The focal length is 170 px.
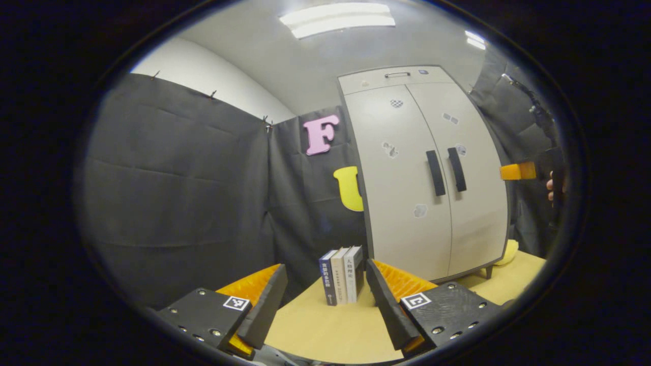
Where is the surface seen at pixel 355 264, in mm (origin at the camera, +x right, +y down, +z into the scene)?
(124, 366, 579)

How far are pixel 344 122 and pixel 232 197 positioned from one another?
1018 millimetres

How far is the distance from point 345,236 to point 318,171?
55.3 cm

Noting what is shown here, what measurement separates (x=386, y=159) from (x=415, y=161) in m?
0.097

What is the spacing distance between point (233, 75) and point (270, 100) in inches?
34.03

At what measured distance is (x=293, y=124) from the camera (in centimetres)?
133.9

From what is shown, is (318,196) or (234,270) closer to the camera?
(234,270)

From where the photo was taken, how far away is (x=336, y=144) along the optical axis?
117.3cm

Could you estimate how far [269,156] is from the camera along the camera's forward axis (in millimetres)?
1293

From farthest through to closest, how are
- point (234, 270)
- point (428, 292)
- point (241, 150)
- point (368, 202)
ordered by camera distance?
point (241, 150) > point (234, 270) > point (368, 202) > point (428, 292)

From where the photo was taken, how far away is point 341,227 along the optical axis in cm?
104.7

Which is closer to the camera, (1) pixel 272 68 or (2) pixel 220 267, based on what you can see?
(2) pixel 220 267

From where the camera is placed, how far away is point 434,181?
1.277ft

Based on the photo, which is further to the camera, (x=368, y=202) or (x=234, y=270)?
(x=234, y=270)

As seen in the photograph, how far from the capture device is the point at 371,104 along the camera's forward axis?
1.724ft

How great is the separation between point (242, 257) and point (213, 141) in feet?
2.821

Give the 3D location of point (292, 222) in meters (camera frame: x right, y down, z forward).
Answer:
(-0.238, 0.310, 1.146)

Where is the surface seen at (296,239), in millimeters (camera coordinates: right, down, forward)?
(-211, 461, 1134)

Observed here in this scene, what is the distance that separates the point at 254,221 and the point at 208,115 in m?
0.892

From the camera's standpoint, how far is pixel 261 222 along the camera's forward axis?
1.070 m

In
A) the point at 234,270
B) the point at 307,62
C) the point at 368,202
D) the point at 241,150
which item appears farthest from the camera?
the point at 307,62

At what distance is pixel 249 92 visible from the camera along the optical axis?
174.0 cm

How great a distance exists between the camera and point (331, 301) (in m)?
0.542
